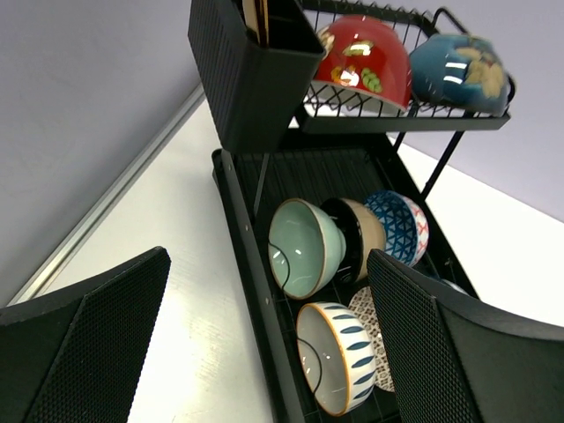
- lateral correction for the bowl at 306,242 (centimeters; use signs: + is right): 3.6
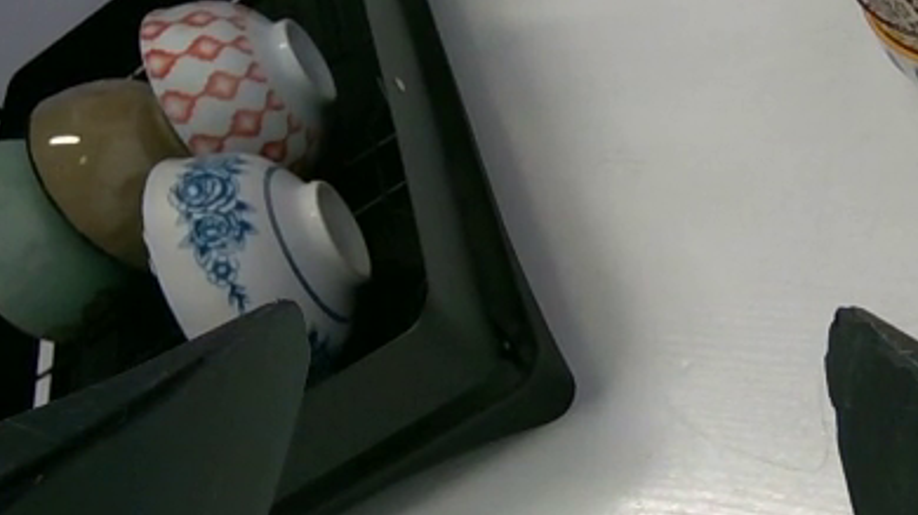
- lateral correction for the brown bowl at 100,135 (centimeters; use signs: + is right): -24.1
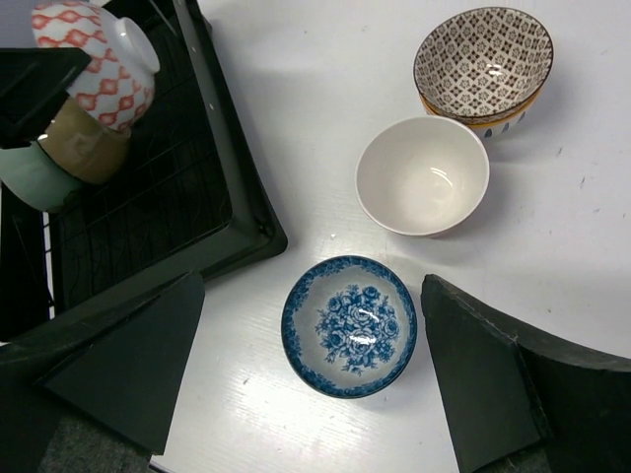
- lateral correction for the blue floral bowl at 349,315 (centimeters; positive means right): 3.0
